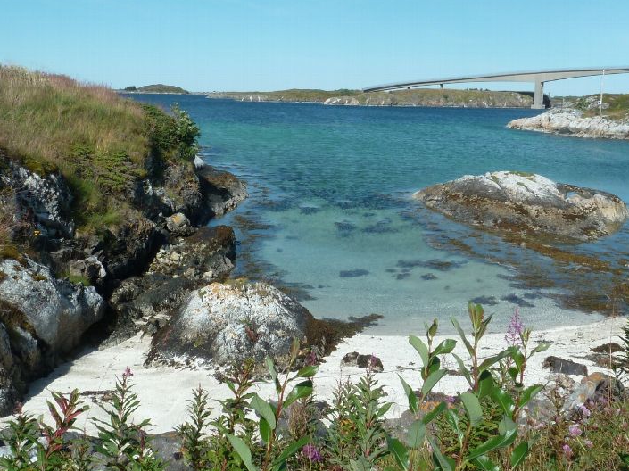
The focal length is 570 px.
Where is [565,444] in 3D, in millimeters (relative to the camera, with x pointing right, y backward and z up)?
(1913, -4314, -1590)

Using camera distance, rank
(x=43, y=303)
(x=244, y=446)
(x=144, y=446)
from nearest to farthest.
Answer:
(x=244, y=446) → (x=144, y=446) → (x=43, y=303)

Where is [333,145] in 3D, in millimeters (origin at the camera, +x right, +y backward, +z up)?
(1715, -50525, 8083)

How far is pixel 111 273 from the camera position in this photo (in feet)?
41.3

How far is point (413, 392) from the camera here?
1987mm

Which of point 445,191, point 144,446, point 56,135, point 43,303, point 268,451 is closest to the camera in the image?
point 268,451

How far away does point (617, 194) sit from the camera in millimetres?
24529

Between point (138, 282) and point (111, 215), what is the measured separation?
2.15 meters

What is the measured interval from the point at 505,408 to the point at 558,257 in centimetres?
1671

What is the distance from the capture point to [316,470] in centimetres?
410

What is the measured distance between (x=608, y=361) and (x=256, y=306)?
19.8ft

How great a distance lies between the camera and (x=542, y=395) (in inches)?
274

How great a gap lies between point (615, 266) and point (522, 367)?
15.7 m

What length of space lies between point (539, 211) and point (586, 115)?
60.4m

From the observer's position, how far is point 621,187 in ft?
88.4

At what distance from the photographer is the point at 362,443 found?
3.38 metres

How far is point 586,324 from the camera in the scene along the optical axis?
12.2 meters

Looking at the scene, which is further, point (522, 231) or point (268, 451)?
point (522, 231)

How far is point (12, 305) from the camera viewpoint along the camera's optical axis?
27.9ft

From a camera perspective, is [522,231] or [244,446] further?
[522,231]

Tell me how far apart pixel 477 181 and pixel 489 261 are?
7.50m

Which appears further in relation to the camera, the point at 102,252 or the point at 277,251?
the point at 277,251

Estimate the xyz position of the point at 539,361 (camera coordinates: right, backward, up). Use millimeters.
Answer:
(3907, -9785, -2184)
